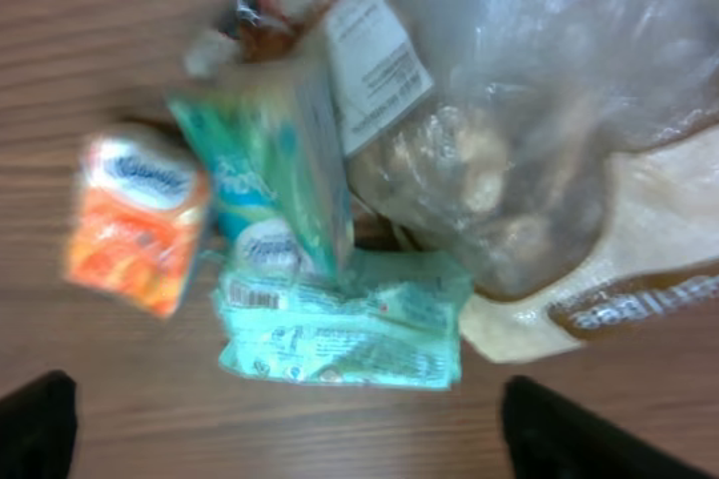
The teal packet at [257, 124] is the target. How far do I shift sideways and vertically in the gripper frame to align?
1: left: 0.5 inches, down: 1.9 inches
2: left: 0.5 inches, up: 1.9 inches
2
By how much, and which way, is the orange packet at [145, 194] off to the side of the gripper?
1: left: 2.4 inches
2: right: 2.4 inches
1
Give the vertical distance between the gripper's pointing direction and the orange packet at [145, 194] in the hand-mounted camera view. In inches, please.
Up: 0.6 inches.
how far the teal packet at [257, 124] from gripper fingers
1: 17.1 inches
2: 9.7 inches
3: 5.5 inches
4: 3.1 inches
4
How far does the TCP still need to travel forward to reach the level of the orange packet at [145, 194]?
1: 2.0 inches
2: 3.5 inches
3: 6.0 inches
2
